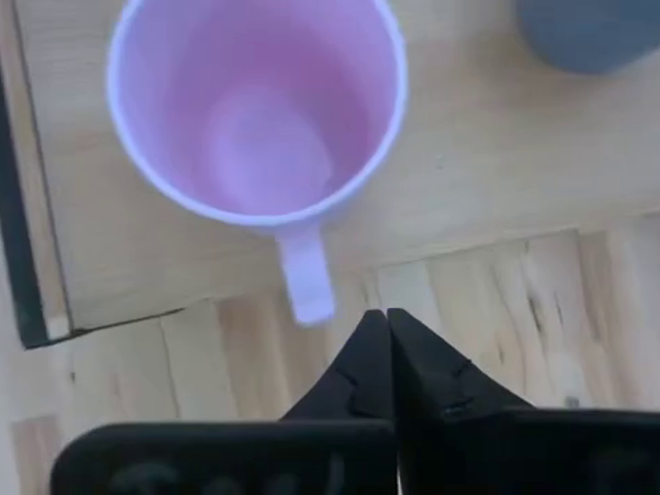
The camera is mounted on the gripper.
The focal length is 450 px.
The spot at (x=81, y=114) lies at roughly 21.6 centimetres from the camera.
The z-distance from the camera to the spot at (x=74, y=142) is 21.5 centimetres.
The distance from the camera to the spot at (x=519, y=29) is 22.6 centimetres.
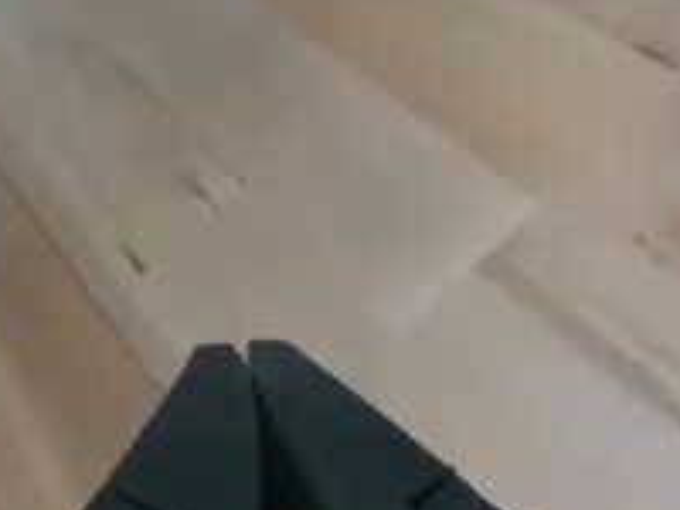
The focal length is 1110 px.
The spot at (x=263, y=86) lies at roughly 32.6 centimetres from the camera.
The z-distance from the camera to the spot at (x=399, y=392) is 25.6 centimetres.
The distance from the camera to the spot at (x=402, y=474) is 7.9 centimetres.
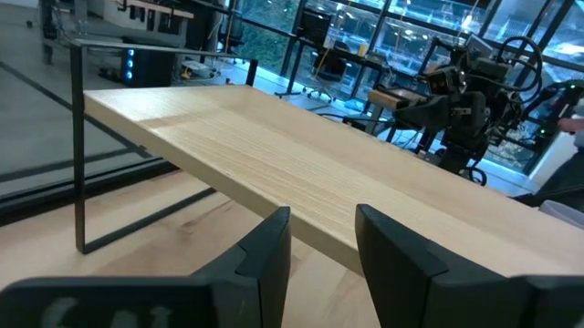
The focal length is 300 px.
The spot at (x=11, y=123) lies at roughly 182.7 centimetres from the camera.
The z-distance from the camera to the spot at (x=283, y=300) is 8.8 centimetres.
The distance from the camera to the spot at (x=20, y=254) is 23.9 centimetres.
